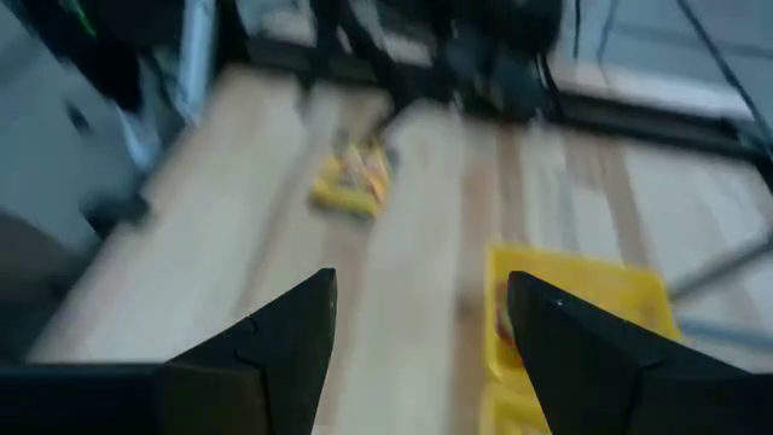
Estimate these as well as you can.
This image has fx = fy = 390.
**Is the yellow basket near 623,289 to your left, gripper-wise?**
No.

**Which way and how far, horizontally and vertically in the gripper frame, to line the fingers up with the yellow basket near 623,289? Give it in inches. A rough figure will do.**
8 in right, then 5 in down.

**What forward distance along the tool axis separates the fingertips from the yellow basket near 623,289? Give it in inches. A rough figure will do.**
8 in.

